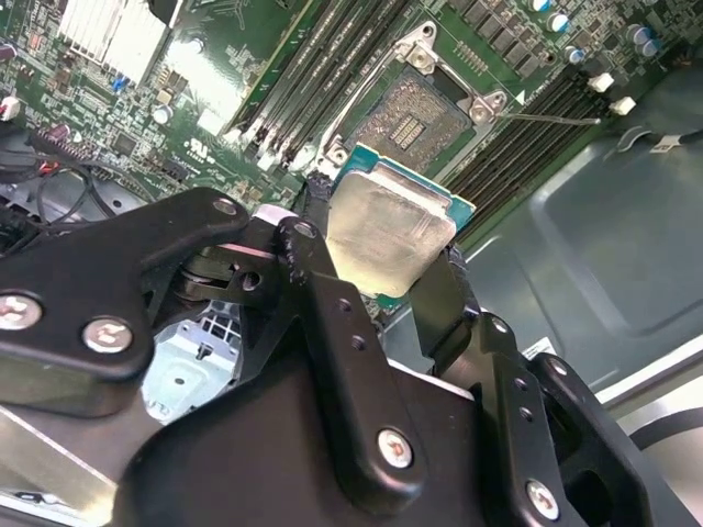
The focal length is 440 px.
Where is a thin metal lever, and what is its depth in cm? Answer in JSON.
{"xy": [549, 116], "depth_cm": 25.0}
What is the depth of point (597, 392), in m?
0.169
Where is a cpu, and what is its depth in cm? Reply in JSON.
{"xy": [385, 235], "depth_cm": 14.3}
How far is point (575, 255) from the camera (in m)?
0.230
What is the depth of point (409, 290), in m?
0.158
